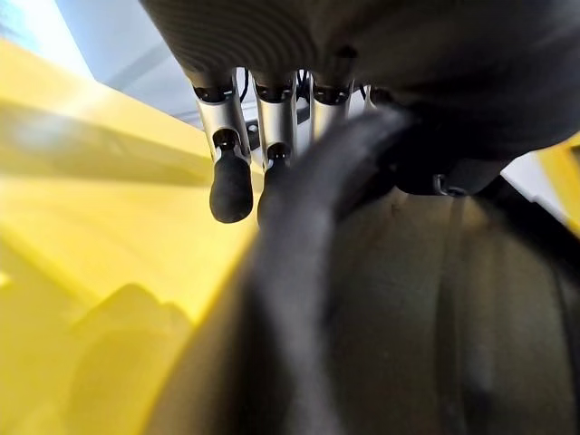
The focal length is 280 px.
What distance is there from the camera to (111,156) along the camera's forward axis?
0.518 ft

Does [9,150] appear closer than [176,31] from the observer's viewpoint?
No

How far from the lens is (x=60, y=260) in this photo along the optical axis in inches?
4.62

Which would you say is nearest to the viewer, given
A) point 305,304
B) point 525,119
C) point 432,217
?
point 525,119

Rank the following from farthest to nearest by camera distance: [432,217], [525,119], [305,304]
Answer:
1. [432,217]
2. [305,304]
3. [525,119]

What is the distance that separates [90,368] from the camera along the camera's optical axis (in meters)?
0.101

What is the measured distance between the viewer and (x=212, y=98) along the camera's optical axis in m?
0.101

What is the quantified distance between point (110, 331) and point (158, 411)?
0.038m

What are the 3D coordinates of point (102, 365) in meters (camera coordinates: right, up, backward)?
(-0.070, -0.048, -0.103)

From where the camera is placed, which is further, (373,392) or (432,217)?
(432,217)

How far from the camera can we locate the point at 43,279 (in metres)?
0.109

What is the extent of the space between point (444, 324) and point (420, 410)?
3.0 centimetres

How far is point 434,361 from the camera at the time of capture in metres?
0.099

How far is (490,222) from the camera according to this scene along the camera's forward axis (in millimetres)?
138

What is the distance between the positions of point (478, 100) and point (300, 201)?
0.058 meters

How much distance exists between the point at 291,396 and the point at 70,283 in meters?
0.099

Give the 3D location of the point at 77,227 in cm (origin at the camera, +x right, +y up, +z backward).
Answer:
(-10.0, 0.3, -13.1)

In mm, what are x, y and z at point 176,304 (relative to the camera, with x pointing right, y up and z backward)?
(-51, -31, -122)

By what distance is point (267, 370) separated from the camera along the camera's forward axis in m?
0.085

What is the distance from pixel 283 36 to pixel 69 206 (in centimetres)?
13.1

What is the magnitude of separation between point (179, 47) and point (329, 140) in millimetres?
54

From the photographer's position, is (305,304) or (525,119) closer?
(525,119)

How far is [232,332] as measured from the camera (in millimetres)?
93
